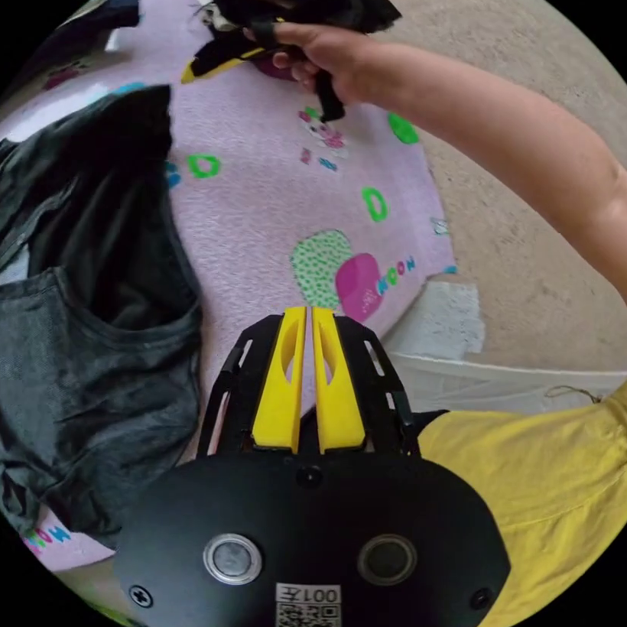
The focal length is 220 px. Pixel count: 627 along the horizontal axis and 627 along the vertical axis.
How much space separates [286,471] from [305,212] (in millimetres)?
269

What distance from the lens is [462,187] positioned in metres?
0.44

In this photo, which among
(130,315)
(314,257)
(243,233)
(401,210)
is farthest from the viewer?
(401,210)

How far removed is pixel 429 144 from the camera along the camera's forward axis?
426 mm

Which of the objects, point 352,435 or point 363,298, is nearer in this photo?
point 352,435

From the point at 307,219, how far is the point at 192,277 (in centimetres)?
16.1

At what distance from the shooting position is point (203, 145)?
167 millimetres

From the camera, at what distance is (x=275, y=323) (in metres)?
0.11

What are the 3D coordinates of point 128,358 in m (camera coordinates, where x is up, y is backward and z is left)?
(-0.036, -0.132, 0.147)

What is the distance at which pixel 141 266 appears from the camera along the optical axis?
0.14 m

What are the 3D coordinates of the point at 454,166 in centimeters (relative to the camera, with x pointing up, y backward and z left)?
(40.0, -42.4, -38.1)

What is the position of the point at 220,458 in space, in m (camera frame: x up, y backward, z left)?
(-0.040, -0.049, 0.026)

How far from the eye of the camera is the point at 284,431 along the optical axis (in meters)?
0.06

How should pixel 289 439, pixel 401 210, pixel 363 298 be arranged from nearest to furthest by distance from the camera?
1. pixel 289 439
2. pixel 363 298
3. pixel 401 210

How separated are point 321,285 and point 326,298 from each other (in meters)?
0.02

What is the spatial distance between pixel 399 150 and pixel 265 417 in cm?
59.7

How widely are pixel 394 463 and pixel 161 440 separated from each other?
0.632ft

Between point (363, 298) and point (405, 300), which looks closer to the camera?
point (363, 298)

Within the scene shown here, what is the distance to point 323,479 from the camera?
45mm

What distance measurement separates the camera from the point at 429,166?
454mm

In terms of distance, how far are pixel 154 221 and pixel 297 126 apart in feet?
0.81

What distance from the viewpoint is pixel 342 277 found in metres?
0.30
